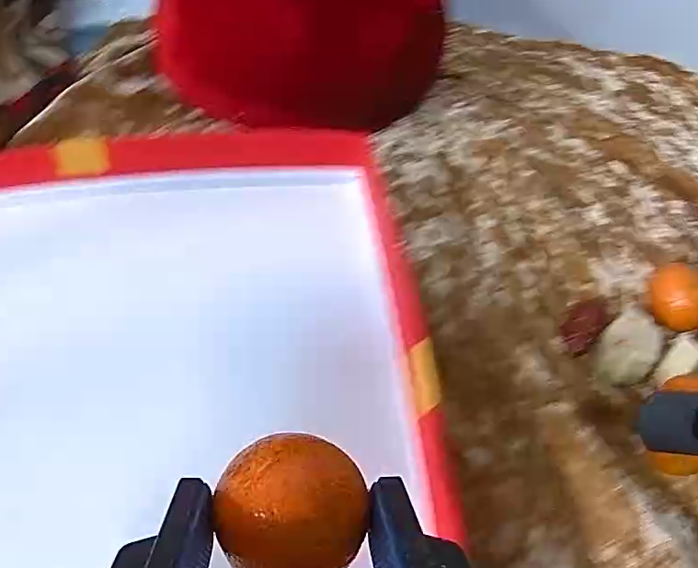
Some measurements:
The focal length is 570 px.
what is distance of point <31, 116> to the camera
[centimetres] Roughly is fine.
27 cm
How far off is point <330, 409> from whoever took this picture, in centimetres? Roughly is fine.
20 cm
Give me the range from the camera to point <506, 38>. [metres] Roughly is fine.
0.39 m
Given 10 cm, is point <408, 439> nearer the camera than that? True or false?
false
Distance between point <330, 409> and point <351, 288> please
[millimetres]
56 mm
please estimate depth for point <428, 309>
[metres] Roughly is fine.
0.23 m
